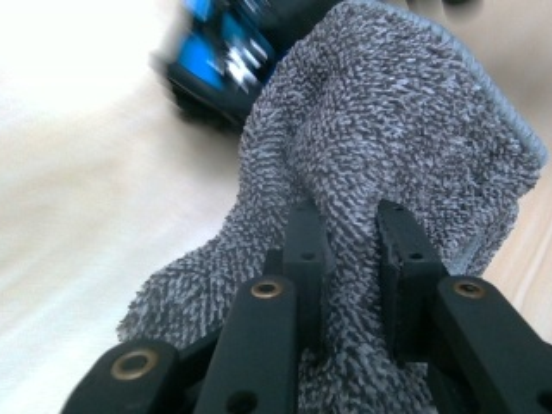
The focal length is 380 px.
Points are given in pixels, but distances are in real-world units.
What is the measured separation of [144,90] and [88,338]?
114mm

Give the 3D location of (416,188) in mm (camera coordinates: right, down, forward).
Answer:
(37, -5, 95)

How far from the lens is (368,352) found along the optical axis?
76 millimetres

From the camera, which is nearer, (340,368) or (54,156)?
(340,368)

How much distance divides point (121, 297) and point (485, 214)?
12.5 centimetres

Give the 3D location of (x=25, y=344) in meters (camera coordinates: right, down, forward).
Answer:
(-0.082, 0.045, 0.130)

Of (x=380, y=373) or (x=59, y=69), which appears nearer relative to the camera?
(x=380, y=373)

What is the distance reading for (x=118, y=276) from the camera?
14.4cm

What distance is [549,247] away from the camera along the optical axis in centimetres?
17.8

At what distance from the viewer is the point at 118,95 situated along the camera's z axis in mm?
183

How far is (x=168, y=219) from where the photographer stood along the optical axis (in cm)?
15.7

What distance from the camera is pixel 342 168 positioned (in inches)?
3.64

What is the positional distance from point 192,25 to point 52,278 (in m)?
0.121

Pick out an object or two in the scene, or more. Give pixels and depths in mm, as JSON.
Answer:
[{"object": "cloth", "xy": [394, 130], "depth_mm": 95}]

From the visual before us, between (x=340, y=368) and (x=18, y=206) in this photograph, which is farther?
(x=18, y=206)

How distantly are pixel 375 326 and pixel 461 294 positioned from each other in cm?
2.2

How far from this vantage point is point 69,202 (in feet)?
0.509

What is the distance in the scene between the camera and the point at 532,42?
0.263 m
